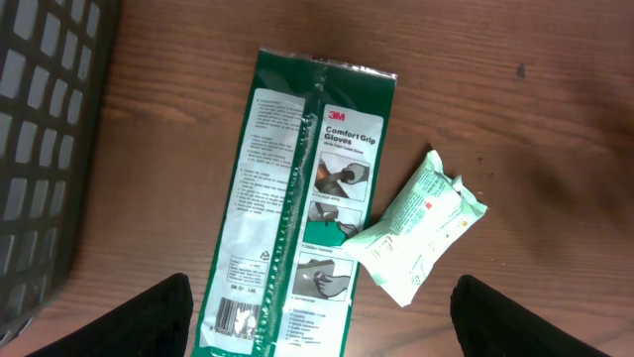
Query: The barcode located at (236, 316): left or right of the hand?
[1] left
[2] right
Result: [1]
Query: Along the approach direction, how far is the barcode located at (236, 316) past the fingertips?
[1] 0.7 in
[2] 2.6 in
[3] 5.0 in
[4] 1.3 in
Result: [3]
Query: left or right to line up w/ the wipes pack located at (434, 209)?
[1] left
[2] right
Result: [2]
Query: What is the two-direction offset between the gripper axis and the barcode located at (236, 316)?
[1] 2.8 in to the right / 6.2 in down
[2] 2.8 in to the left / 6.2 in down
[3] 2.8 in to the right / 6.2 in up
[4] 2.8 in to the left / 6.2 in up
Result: [2]
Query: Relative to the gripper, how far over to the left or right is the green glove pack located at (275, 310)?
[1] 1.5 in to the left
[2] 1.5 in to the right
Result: [1]
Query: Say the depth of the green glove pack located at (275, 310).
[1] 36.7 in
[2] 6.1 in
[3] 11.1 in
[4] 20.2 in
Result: [3]
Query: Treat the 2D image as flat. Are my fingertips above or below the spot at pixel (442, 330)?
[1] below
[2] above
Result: [2]
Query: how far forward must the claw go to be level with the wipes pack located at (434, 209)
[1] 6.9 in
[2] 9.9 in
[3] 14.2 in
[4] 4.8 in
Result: [1]
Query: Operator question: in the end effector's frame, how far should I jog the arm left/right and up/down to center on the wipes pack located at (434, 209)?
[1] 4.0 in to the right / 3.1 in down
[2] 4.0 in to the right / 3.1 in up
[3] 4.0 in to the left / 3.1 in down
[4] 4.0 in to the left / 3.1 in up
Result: [1]
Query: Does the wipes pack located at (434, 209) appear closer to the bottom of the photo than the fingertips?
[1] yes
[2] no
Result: [2]
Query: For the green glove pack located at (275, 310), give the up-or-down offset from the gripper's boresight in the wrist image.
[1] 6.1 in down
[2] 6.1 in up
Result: [1]
